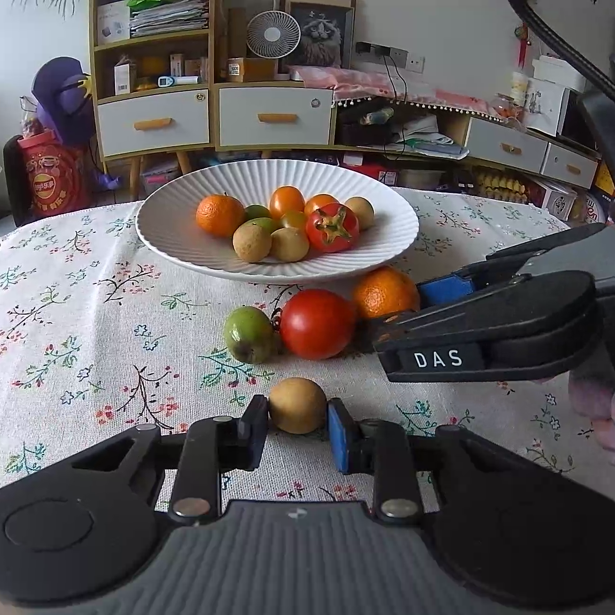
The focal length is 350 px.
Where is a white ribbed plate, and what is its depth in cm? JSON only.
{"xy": [166, 225], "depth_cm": 23.8}
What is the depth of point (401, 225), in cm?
24.2
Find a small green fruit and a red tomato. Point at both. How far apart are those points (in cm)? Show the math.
Small green fruit: pixel (248, 329), depth ≈ 18.0 cm
Red tomato: pixel (319, 321), depth ≈ 17.7 cm
Gap in the image plane ≈ 3.6 cm
Depth gap = 18.0 − 17.7 = 0.3 cm
Straight-line distance = √(gap in the image plane² + depth gap²) = √(3.6² + 0.3²) = 3.6 cm
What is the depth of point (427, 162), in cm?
116.1
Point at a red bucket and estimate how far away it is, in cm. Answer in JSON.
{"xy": [53, 165], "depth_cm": 90.5}
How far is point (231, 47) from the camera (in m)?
0.869
